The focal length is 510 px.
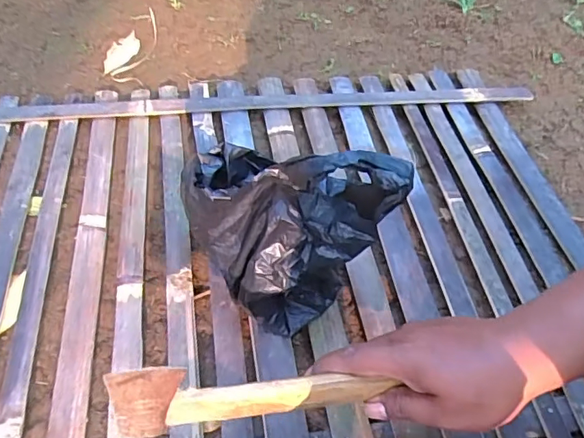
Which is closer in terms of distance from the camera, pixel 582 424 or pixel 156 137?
pixel 582 424

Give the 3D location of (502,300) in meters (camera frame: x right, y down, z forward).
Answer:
(0.226, 0.088, 0.544)

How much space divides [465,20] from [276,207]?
27.81 inches

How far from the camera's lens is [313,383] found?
35.8 centimetres

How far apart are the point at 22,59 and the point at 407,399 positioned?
2.432ft

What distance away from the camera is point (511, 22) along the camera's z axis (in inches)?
36.76

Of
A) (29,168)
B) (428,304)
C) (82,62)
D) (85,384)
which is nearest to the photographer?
(85,384)

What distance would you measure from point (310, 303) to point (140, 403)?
0.23m

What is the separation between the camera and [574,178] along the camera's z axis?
27.65 inches

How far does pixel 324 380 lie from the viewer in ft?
1.18

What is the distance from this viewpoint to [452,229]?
627 millimetres

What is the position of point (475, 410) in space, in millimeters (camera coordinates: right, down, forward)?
(122, 128, 337)

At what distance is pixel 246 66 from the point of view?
811mm

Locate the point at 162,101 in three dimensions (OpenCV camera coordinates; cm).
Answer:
(-17.9, -16.3, 70.4)

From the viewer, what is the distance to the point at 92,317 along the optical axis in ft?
1.66

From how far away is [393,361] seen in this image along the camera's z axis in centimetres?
35.3

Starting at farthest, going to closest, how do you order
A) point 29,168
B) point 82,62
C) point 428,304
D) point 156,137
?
point 82,62
point 156,137
point 29,168
point 428,304

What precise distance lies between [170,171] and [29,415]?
30.8 centimetres

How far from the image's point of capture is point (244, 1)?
3.069 feet

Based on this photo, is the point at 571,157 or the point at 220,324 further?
the point at 571,157

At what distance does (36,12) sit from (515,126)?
804 mm

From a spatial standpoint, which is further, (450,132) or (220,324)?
(450,132)

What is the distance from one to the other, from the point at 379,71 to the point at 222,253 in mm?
492
